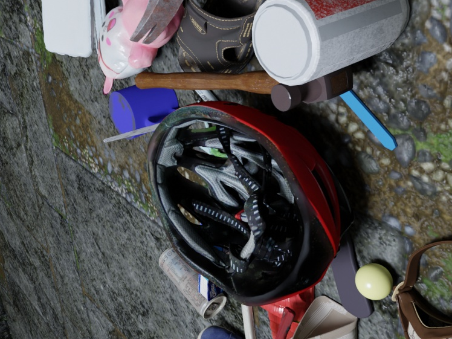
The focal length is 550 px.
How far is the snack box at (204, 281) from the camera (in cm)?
83.7
